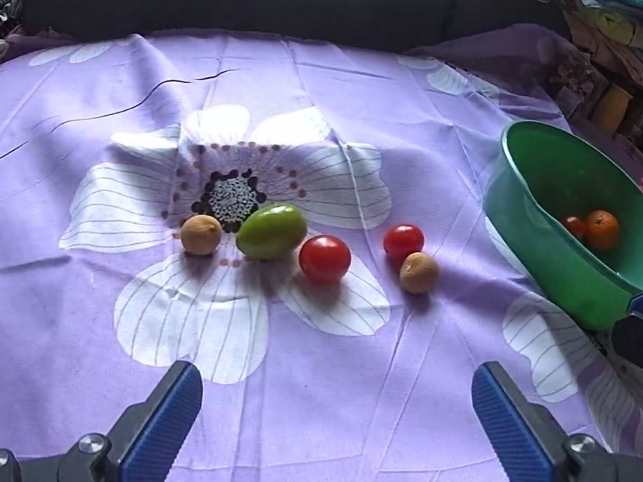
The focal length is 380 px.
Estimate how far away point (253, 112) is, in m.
0.317
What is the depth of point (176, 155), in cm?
24.3
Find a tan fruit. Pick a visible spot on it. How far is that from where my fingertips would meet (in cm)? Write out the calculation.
Where the fingertips would meet: pixel (340, 363), depth ≈ 13.1 cm
Tan fruit: pixel (202, 230), depth ≈ 21.9 cm
Ahead = object depth - fingertip depth = 21.9 - 13.1 = 8.8 cm
Right of the fingertips ≈ -8.5 cm
Down from the fingertips ≈ -5.6 cm
Distance = √(ahead² + right² + down²) = √(8.8² + (-8.5)² + (-5.6)²) = 13.5 cm
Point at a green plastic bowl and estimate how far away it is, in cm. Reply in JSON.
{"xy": [549, 174], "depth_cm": 35.5}
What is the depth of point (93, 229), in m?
0.191
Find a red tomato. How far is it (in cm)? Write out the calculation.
Pixel: (325, 255)
Edges: (298, 260), (350, 260)
Apparent span = 350 - 298 = 52 px
True span ≈ 3.2 cm
Distance from the camera = focal length · true span / apparent span = 380 · 3.2 / 52 = 23.4 cm
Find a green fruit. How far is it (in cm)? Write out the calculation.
Pixel: (273, 230)
Edges: (236, 238), (306, 224)
Apparent span = √((306 - 236)² + (238 - 224)²) = 71 px
True span ≈ 4.4 cm
Distance from the camera = focal length · true span / apparent span = 380 · 4.4 / 71 = 23.5 cm
